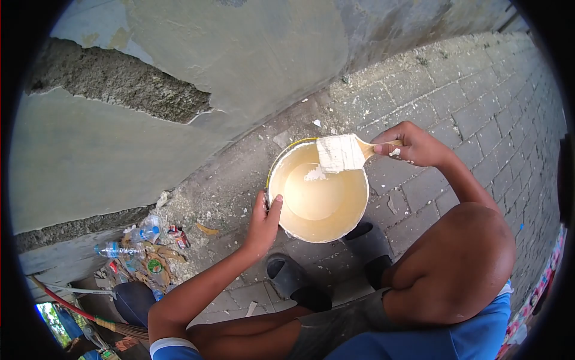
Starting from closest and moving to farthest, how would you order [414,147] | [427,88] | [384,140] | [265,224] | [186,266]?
[414,147] < [384,140] < [265,224] < [427,88] < [186,266]

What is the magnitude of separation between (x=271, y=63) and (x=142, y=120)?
0.25 metres

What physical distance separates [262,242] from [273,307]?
44.2cm

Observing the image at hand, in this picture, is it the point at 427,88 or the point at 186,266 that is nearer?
the point at 427,88

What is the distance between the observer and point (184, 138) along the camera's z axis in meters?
0.36

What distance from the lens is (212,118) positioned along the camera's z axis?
0.36 meters

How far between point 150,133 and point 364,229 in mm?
563

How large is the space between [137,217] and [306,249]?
27.14 inches

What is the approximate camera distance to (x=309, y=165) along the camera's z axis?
0.53 metres

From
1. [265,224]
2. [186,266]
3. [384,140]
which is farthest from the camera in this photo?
[186,266]

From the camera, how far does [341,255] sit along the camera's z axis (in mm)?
533

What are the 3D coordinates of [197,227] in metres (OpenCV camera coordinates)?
(-0.355, 0.180, 0.625)

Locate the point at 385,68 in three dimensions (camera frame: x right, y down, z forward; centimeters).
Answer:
(29.9, -35.4, 45.2)

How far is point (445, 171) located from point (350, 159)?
18.4 centimetres

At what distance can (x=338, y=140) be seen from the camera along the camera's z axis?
1.068 ft

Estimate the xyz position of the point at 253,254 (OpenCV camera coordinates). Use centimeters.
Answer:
(-7.1, 13.7, 32.0)

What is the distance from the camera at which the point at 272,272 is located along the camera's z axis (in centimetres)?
54.8

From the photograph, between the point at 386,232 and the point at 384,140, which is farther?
the point at 386,232

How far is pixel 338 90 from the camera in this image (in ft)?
1.62

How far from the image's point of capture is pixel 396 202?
0.49m

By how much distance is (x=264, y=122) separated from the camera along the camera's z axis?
20.94 inches

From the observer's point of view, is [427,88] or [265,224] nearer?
[265,224]

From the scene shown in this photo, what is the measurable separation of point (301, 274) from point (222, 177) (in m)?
0.41
